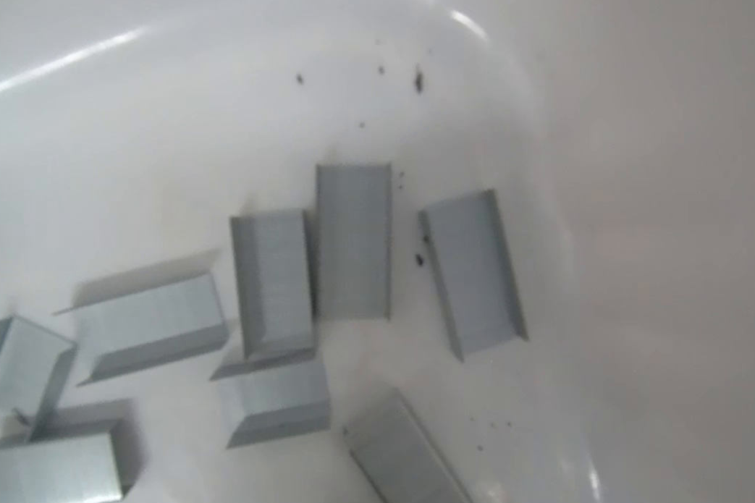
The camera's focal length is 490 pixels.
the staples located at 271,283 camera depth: 87 mm
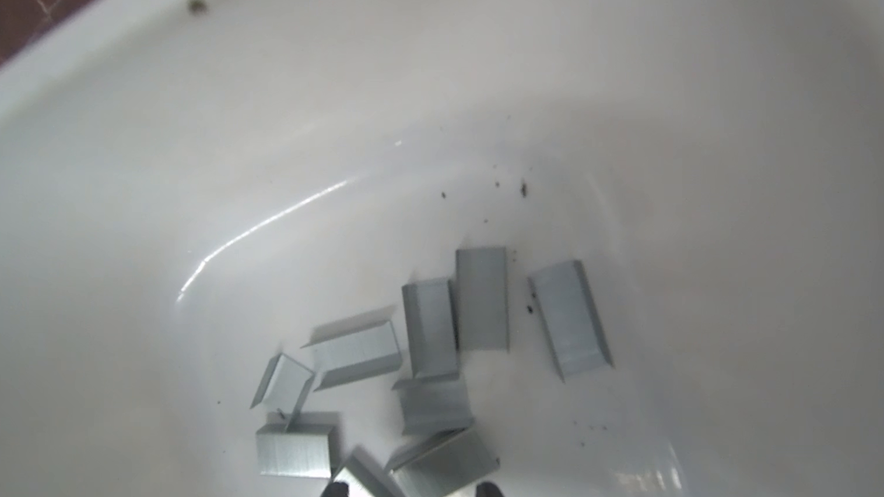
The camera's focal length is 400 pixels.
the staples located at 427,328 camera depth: 107 mm
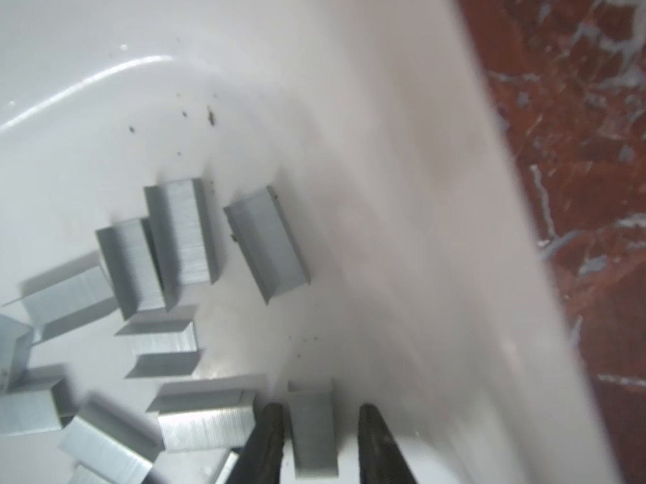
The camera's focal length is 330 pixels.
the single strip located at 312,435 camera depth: 95 mm
